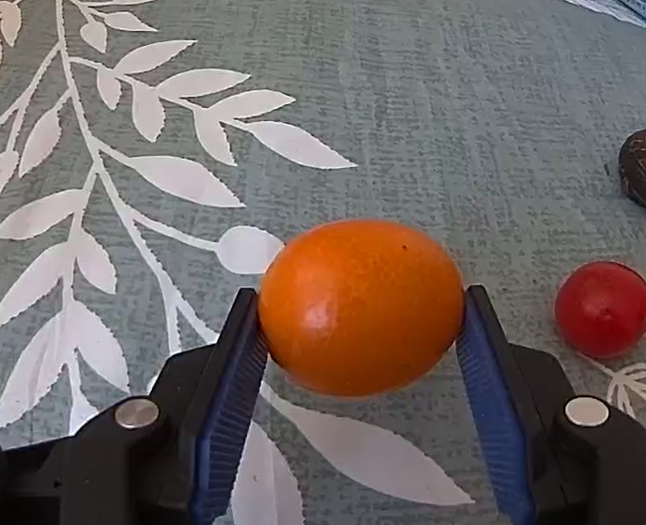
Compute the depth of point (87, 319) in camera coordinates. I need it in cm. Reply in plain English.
15.9 cm from the camera.
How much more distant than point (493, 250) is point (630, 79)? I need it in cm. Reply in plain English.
Roughly 6.4 cm.
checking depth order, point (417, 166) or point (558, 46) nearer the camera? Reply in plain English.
Point (417, 166), it seems.
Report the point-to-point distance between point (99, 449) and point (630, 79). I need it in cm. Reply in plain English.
Looks like 28.0 cm.
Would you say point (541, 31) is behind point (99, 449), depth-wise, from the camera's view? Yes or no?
yes
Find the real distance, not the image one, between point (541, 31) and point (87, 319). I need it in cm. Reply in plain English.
Roughly 24.9 cm in a straight line.
